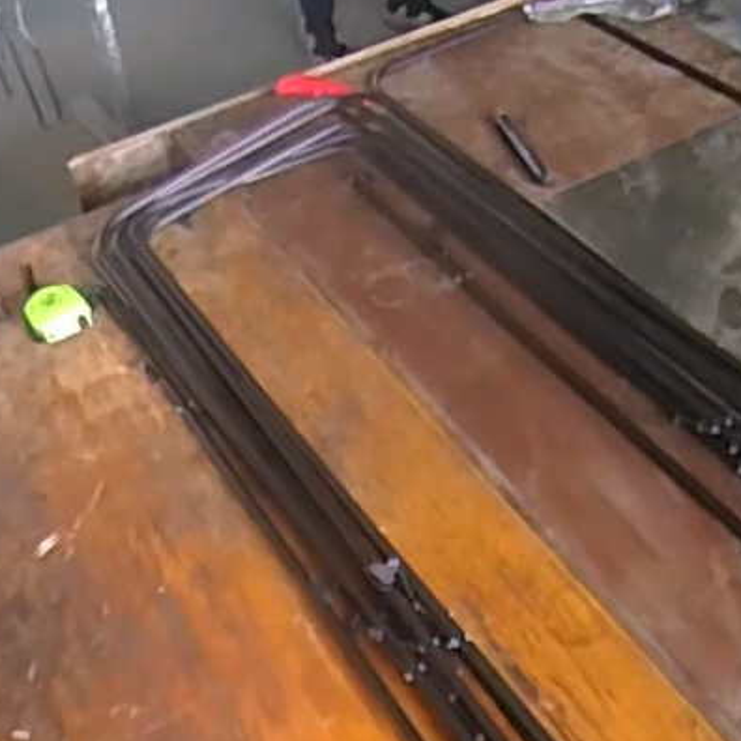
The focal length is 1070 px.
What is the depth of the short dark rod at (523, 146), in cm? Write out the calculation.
Edges: (497, 113), (545, 186)
Physical size ≈ 10.3 cm
Apparent size = √((545 - 497)² + (186 - 113)²) = 87 px
Depth = focal length × physical size / apparent size = 1070 × 10.3 / 87 = 126.7 cm
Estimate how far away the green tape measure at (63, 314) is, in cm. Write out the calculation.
Edges: (21, 313), (94, 313)
Physical size ≈ 7.6 cm
Apparent size = 94 - 21 = 73 px
Depth = focal length × physical size / apparent size = 1070 × 7.6 / 73 = 111.4 cm
